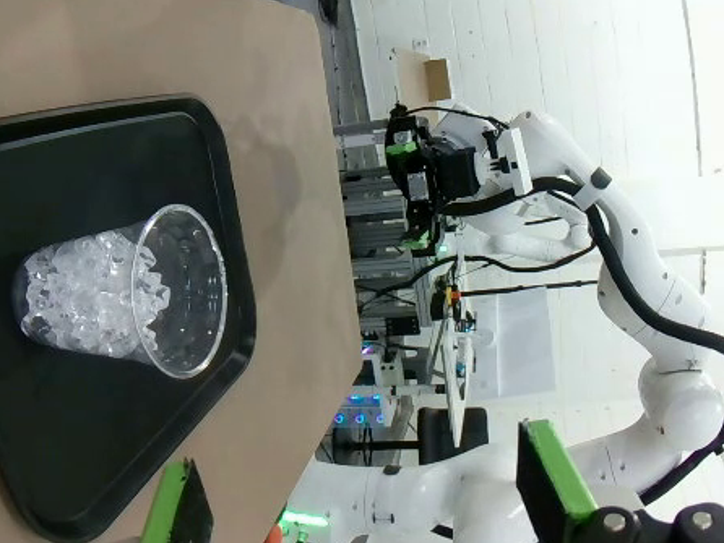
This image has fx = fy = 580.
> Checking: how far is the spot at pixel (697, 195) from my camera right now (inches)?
Approx. 146.6 in
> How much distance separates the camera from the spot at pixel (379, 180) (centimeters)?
Approx. 304.0 cm
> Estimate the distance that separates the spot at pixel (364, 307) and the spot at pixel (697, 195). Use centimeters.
Approx. 265.0 cm
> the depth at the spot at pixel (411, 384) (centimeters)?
Approx. 335.8 cm
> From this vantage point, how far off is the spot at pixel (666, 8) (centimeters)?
Approx. 339.4 cm
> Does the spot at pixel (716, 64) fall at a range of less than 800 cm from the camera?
Yep
